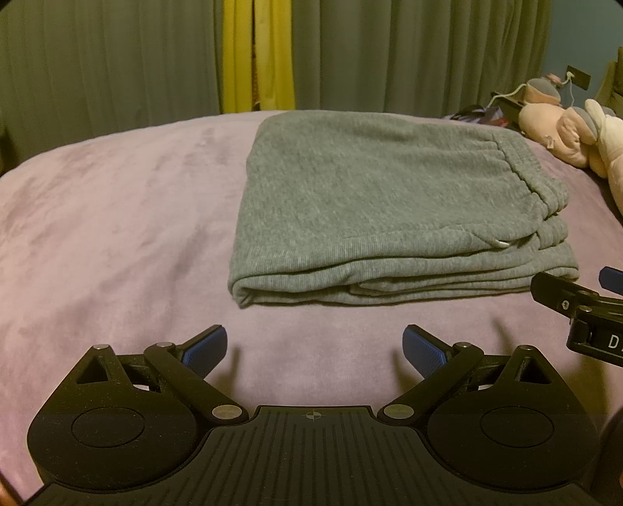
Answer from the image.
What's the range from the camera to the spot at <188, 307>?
I'd estimate 19.6 cm.
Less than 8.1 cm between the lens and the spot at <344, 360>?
Nope.
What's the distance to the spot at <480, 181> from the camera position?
The spot at <480, 181> sits about 26.0 cm away.
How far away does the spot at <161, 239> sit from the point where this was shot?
Close to 23.5 cm.
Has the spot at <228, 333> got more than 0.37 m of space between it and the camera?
Nope.
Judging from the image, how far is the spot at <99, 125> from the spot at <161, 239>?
Around 120.6 cm.
